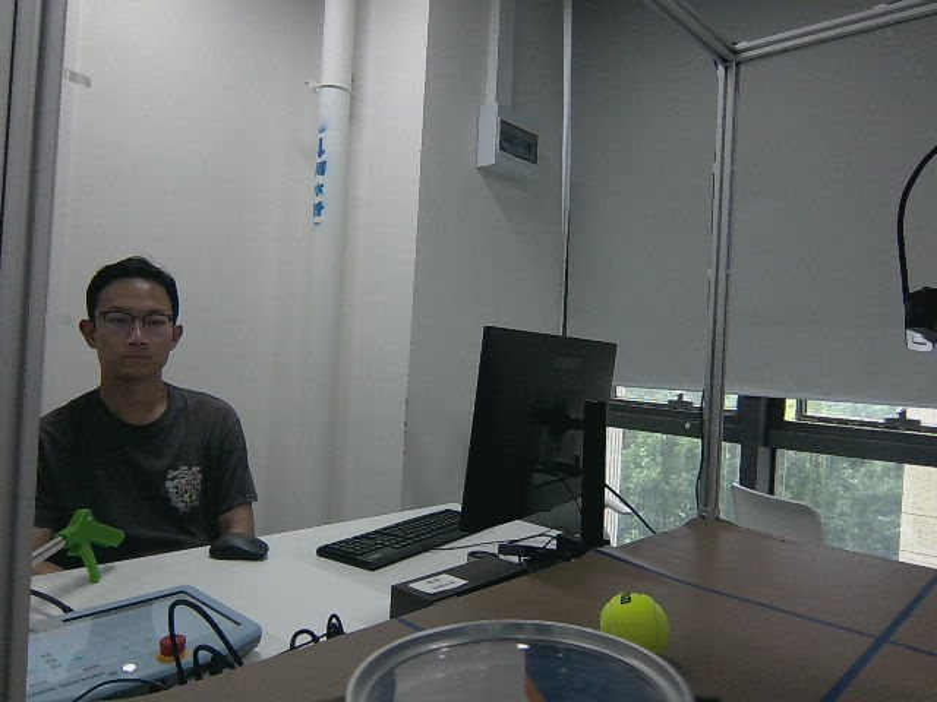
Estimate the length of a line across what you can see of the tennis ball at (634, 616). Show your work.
Actual size ≈ 6.7 cm
Edge pixels: (605, 605), (670, 631)
Size in the image = sqrt((670 - 605)^2 + (631 - 605)^2) = 70 px
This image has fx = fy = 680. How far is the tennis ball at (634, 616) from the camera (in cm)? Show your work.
Distance from the camera = focal length * actual size / size in the image = 680 * 6.7 / 70 = 65.1 cm
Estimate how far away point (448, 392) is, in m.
2.555
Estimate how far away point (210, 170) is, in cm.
246.3
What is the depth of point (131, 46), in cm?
225.3
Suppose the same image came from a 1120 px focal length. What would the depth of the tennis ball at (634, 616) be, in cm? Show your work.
Distance from the camera = focal length * actual size / size in the image = 1120 * 6.7 / 70 = 107.2 cm
